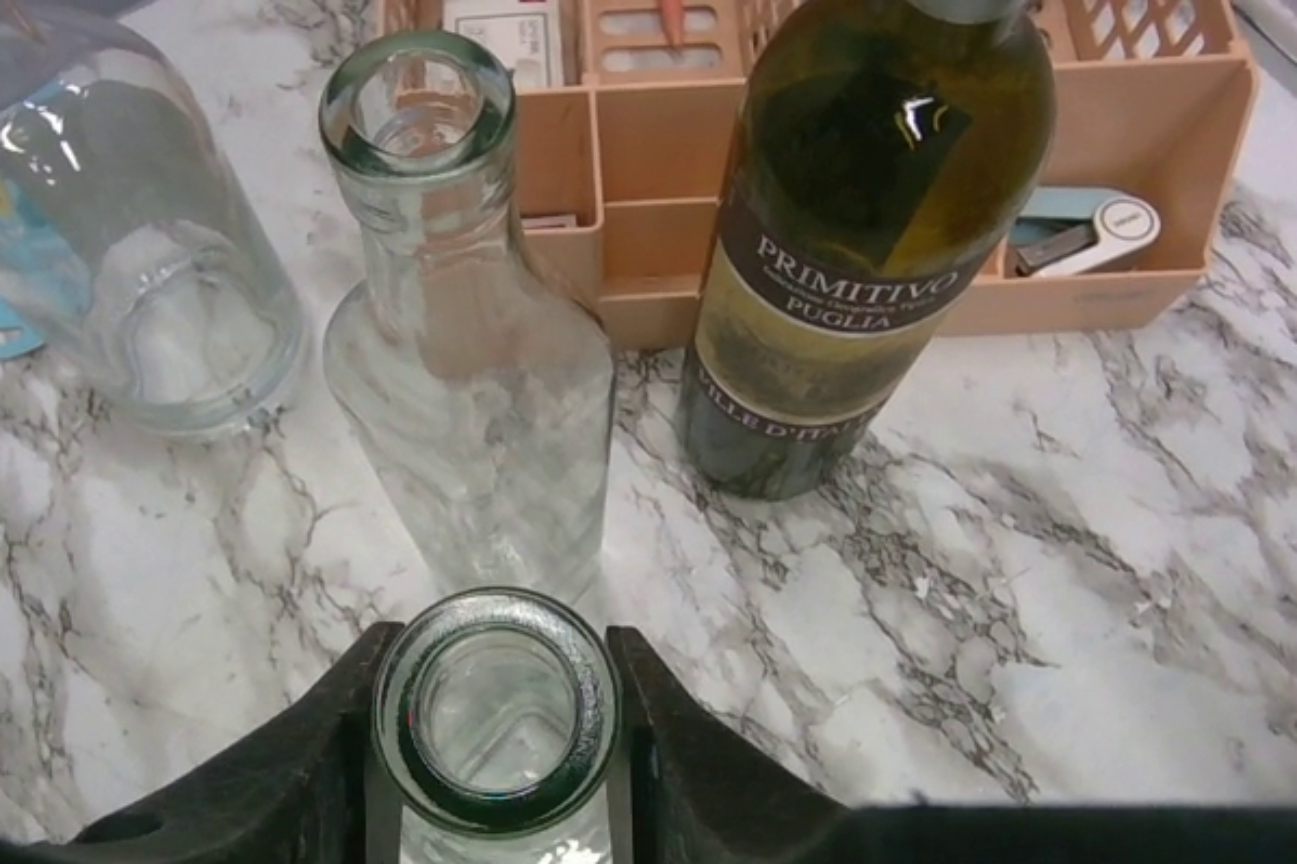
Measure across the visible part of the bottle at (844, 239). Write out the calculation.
Actual size: about 6.5 cm
Opposite edges: (720, 212), (978, 269)
Size in pixels = sqrt((978 - 720)^2 + (269 - 212)^2) = 264 px
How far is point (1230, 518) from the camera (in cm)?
37.9
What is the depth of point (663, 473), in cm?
39.3
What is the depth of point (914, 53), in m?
0.188
